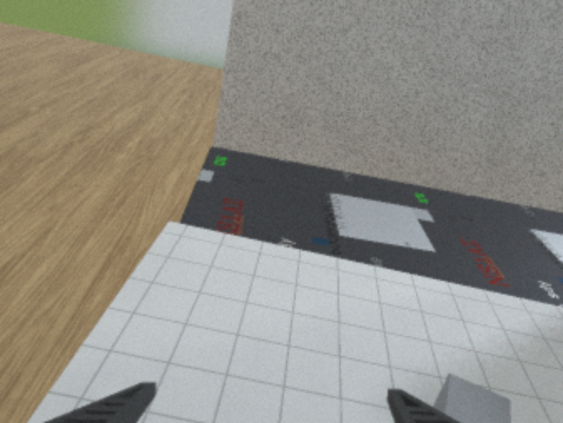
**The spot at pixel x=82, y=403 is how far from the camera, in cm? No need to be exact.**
Roughly 21 centimeters.

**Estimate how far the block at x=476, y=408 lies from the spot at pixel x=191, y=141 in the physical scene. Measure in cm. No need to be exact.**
Just about 249 centimeters.

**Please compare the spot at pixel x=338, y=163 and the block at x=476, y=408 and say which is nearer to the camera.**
The block at x=476, y=408 is in front.

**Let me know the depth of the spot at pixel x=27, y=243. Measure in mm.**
1488 millimeters, roughly.

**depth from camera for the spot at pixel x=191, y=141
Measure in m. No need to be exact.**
About 2.57 meters.

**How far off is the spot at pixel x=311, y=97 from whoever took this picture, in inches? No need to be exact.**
26 inches.

